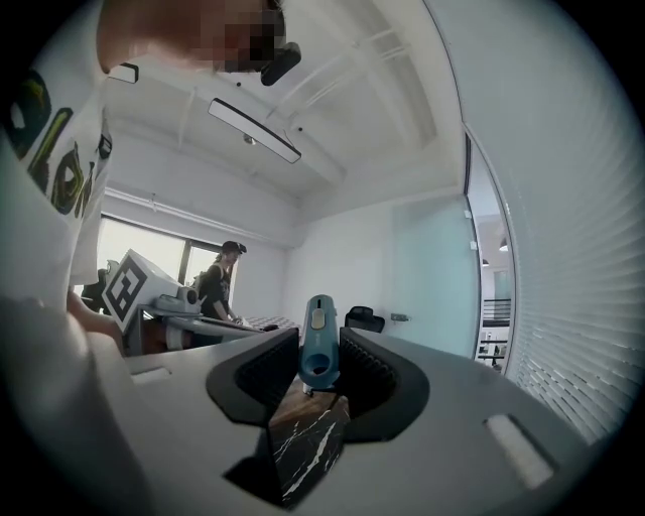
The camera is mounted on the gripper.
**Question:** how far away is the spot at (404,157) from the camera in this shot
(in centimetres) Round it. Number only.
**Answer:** 203

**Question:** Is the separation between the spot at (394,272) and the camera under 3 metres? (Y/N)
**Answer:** Y

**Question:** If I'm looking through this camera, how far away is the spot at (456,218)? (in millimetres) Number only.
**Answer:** 1381

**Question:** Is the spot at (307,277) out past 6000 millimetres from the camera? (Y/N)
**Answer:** N

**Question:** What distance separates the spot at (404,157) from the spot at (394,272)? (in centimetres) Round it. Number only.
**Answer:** 184

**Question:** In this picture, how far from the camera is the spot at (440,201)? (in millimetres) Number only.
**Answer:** 1523

